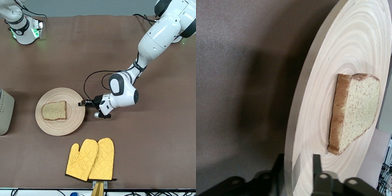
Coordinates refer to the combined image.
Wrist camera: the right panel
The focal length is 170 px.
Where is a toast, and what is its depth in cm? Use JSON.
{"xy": [354, 111], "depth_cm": 24.2}
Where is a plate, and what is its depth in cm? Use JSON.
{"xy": [352, 48], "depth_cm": 22.6}
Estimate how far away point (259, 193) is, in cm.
9.4
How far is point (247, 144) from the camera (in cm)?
14.2
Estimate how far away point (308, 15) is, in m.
0.166
